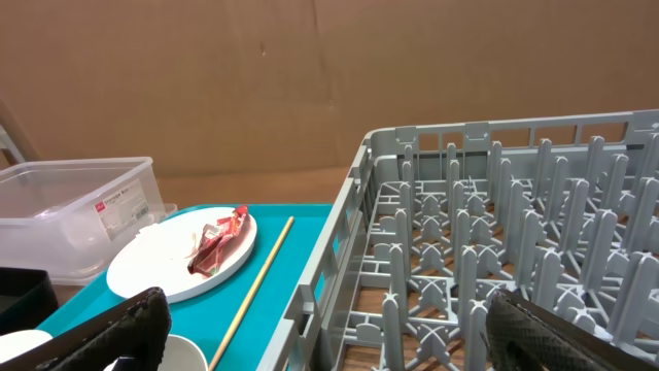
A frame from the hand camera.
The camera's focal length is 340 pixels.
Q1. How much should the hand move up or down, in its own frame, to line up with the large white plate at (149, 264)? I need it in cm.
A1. Down 20.2 cm

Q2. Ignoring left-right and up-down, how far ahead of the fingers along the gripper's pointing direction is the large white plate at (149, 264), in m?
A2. 0.274 m

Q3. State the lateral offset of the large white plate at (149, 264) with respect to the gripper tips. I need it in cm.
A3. Left 23.1 cm

